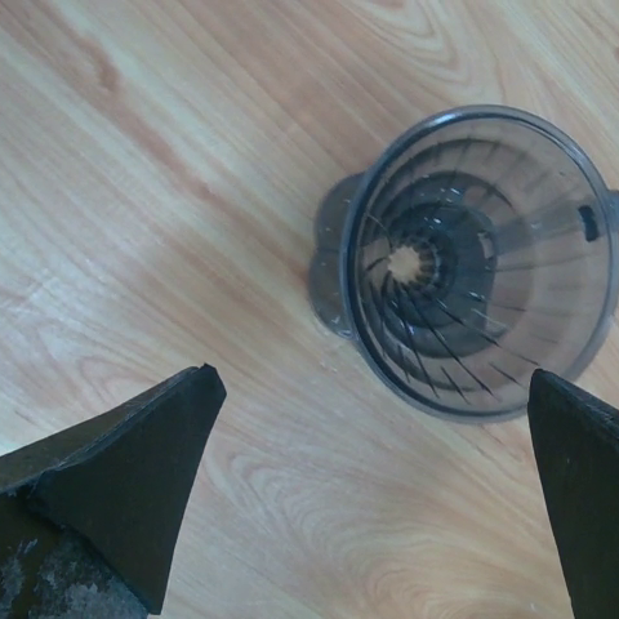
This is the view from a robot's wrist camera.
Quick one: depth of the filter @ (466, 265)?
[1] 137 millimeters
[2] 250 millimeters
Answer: 2
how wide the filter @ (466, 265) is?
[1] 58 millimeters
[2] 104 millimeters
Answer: 2
